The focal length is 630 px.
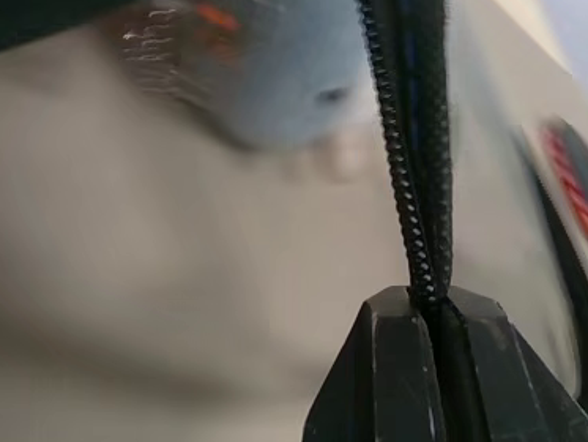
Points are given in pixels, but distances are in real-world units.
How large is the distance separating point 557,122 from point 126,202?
52.5cm

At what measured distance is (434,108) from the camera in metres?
0.081

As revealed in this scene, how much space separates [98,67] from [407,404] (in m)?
0.174

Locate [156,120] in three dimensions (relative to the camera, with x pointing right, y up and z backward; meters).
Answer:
(-0.044, 0.032, -0.212)

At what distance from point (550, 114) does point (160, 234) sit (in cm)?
52.0

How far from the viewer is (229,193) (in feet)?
0.717

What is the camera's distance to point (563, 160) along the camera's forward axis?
52.7 cm

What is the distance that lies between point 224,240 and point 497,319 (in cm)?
13.7

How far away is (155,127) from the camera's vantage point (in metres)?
0.210

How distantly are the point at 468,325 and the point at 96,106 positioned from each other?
0.154 metres

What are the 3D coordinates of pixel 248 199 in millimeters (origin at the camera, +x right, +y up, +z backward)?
(-16, 7, -224)

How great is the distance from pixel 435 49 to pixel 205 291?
12.6 centimetres

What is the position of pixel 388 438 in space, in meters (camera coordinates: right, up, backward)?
(0.009, -0.022, -0.061)

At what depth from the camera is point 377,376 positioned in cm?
6.8

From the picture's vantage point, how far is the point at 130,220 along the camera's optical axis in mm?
186

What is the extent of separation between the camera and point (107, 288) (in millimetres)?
169

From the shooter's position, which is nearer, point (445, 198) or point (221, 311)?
point (445, 198)

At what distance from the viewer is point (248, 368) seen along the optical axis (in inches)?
7.30

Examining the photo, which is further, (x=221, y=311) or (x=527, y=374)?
(x=221, y=311)

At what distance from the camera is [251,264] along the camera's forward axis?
0.208 m
